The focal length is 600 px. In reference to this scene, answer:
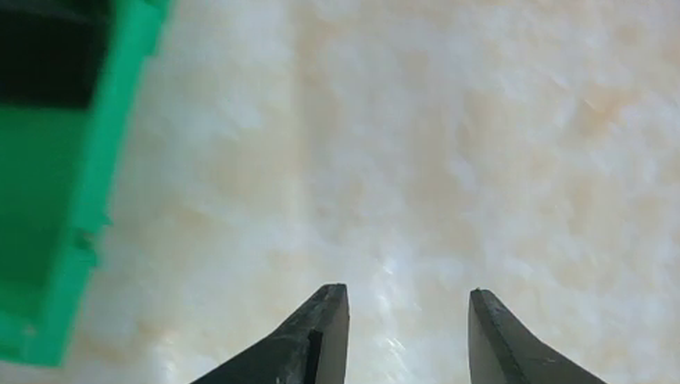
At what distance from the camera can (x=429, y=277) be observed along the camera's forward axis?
13.47 inches

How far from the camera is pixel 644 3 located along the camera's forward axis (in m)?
0.403

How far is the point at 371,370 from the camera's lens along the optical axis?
0.329m

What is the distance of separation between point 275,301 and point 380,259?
62mm

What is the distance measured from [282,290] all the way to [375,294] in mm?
52

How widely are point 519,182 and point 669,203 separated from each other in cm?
13.1

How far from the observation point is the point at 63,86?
27.7 cm

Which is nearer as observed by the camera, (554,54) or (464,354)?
(464,354)

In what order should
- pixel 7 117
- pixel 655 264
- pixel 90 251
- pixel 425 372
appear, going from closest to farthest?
pixel 90 251
pixel 7 117
pixel 425 372
pixel 655 264

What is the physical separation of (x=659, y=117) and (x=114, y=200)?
354 mm

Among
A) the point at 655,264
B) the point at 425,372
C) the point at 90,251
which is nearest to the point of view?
the point at 90,251

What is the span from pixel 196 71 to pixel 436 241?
15.8 cm

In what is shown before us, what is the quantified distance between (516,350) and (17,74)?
0.827 feet

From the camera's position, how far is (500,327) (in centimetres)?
10.8

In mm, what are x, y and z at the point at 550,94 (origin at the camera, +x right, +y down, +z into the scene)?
(134, -62, 374)

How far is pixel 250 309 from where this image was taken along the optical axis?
0.309m

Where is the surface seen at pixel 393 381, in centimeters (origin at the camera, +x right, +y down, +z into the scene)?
(3.1, 10.8, 33.3)

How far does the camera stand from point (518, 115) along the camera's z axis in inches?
14.38

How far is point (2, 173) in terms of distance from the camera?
0.905 ft

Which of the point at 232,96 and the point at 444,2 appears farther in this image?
the point at 444,2

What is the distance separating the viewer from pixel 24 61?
0.272 metres

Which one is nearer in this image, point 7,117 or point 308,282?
point 7,117

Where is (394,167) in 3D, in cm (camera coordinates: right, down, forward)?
(3.1, -1.4, 33.7)
